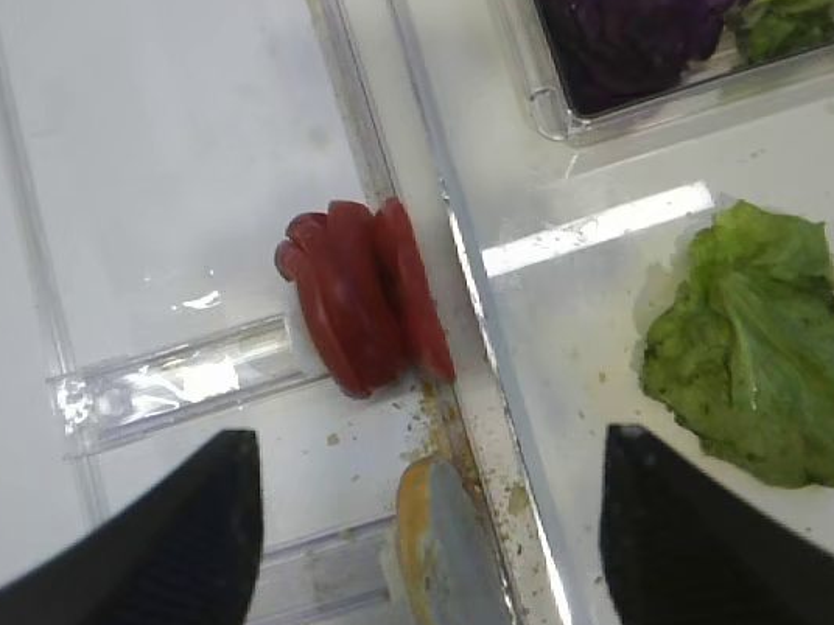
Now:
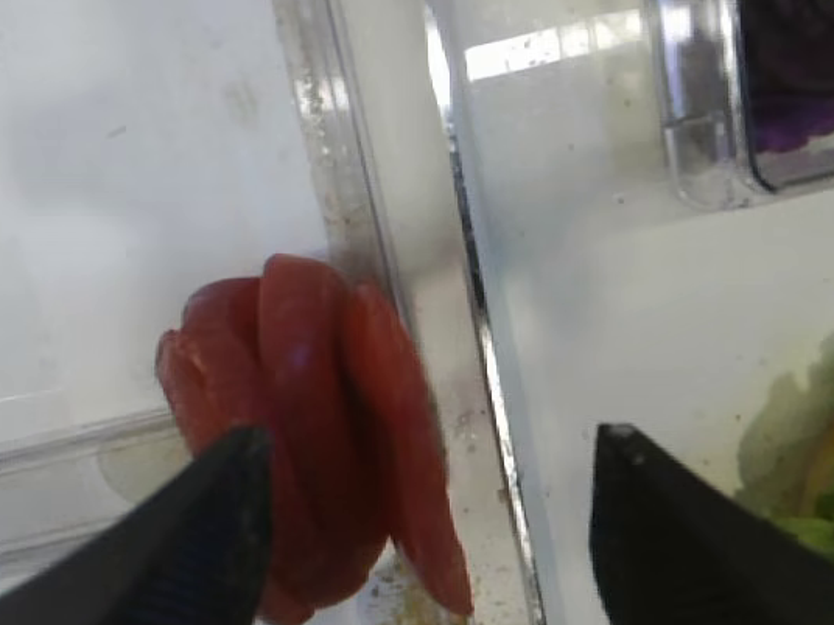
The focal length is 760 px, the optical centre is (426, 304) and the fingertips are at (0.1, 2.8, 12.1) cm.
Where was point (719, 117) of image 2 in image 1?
[552, 84]
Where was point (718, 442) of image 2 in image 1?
[619, 310]
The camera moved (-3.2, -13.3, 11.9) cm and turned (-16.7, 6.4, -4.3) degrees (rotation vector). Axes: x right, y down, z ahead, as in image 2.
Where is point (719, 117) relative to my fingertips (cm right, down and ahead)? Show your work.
Same point in image 1: (552, 84)
Lens distortion: small
With the camera's turn undone = (552, 84) rotated by (16.7, -6.4, 4.3) degrees = (504, -172)
Parallax in y = -172 - 117 = -289 px
Pixels from centre = -172 - 304 = -476 px
Depth = (focal length * move down - pixels from centre * move ahead) / parallax = (760 * (-13.3) - (-476) * 11.9) / (-289) = (-10108 - (-5664.4)) / (-289) = -4443.6 / (-289) = 15.4 cm
Right of the camera = (x - centre x) * depth / focal length = (719 - 426) * 15.4 / 760 = 5.9 cm
Down from the camera = (y - centre y) * depth / focal length = (117 - 304) * 15.4 / 760 = -3.8 cm
From the fingertips = (right, down, depth) - fingertips = (5.9, -3.8, 15.4) - (0.1, 2.8, 12.1) = (5.8, -6.6, 3.3) cm
Would closing now pinch that exact spot? no
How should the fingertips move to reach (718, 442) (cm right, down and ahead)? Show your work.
Same point in image 1: (619, 310)
Lens distortion: small
With the camera's turn undone = (619, 310) rotated by (16.7, -6.4, 4.3) degrees = (543, 97)
Parallax in y = 97 - 442 = -345 px
Pixels from centre = 97 - 304 = -207 px
Depth = (focal length * move down - pixels from centre * move ahead) / parallax = (760 * (-13.3) - (-207) * 11.9) / (-345) = (-10108 - (-2463.3)) / (-345) = -7644.7 / (-345) = 22.2 cm
Right of the camera = (x - centre x) * depth / focal length = (718 - 426) * 22.2 / 760 = 8.5 cm
Down from the camera = (y - centre y) * depth / focal length = (442 - 304) * 22.2 / 760 = 4.0 cm
From the fingertips = (right, down, depth) - fingertips = (8.5, 4.0, 22.2) - (0.1, 2.8, 12.1) = (8.4, 1.2, 10.1) cm
Would closing now pinch that exact spot? no
